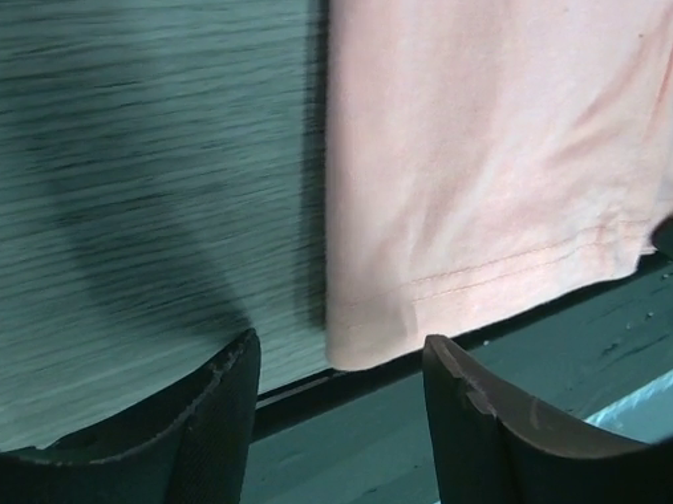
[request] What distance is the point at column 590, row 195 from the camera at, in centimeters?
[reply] ~17.4 centimeters
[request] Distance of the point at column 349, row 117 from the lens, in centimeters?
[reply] ~11.9 centimeters
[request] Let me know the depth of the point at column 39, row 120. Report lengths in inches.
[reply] ~3.9 inches
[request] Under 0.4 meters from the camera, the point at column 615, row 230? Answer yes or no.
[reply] yes
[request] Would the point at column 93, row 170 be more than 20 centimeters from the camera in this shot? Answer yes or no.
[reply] no
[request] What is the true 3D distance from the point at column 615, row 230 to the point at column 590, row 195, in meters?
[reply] ~0.023 meters
